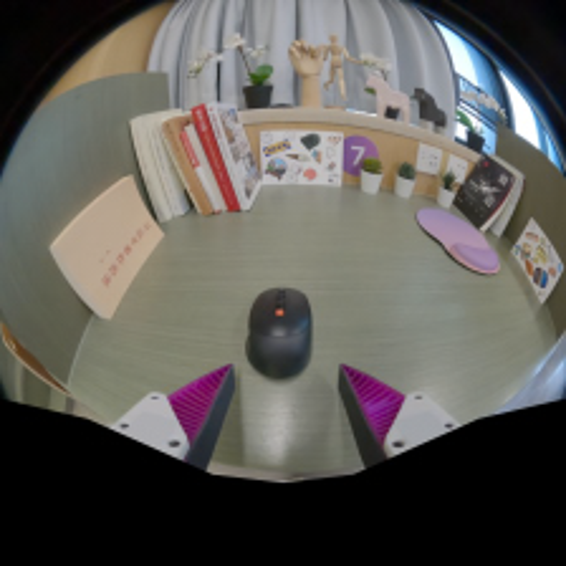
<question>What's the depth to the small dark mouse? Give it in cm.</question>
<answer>about 20.1 centimetres</answer>
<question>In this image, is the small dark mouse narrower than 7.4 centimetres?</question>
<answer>yes</answer>
